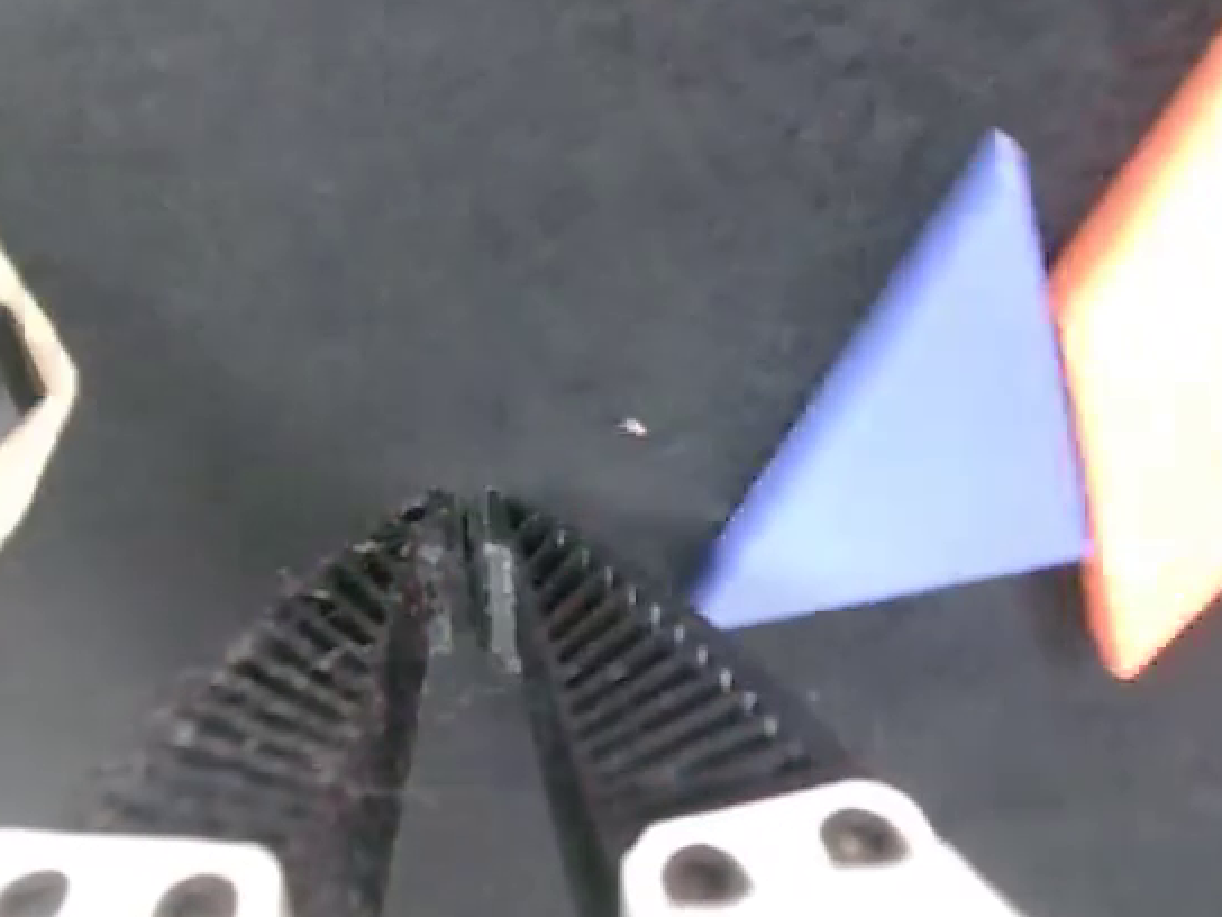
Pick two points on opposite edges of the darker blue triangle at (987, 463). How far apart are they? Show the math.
Physical span ≈ 3.3 cm
Edges: (839, 365), (1086, 529)
Apparent span = √((1086 − 839)² + (529 − 365)²) = 296 px
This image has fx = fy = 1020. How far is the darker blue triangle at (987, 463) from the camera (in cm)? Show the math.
Distance from the camera = focal length × physical span / apparent span = 1020 × 3.3 / 296 = 11.4 cm
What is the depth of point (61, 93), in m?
0.110
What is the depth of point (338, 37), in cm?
10.5
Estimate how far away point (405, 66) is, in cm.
10.6
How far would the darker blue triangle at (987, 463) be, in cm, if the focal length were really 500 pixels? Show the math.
Distance from the camera = focal length × physical span / apparent span = 500 × 3.3 / 296 = 5.6 cm
